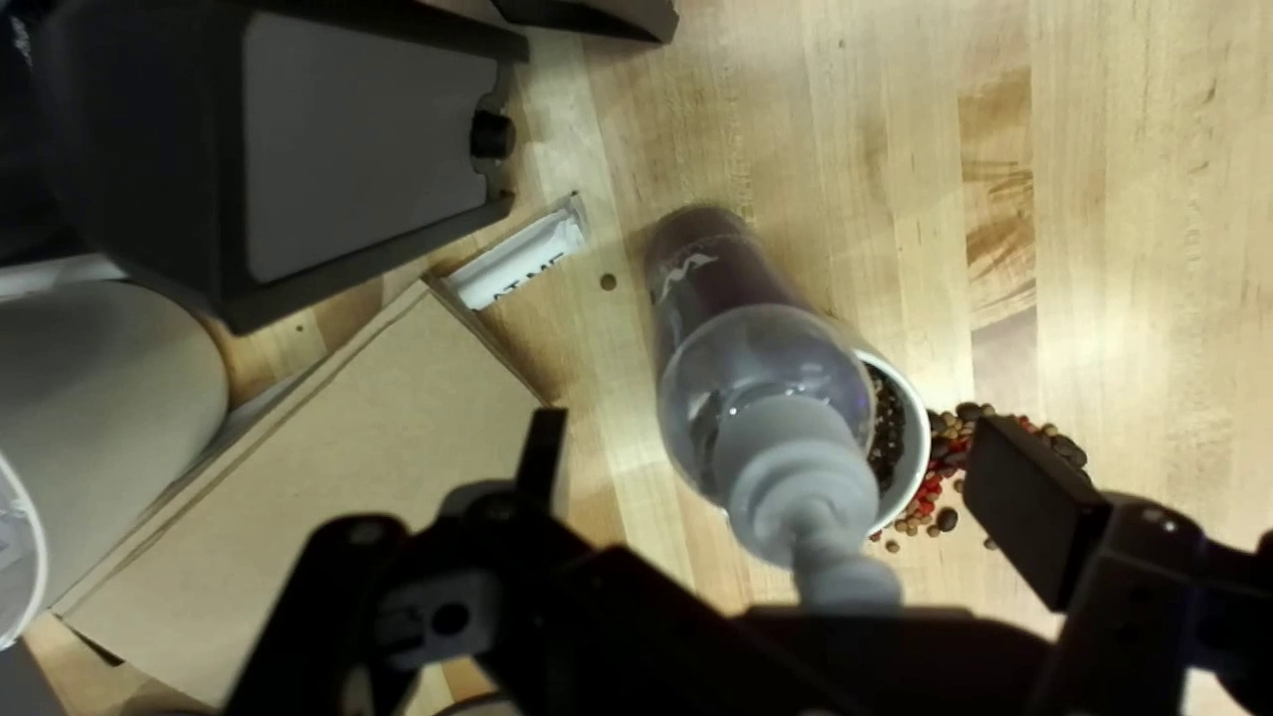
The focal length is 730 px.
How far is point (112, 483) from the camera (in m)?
0.23
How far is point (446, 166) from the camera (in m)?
0.20
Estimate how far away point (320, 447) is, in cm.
28.9
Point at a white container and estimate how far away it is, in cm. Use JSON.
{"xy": [98, 399], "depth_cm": 23.2}
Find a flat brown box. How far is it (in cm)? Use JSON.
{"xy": [327, 488], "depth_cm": 29.6}
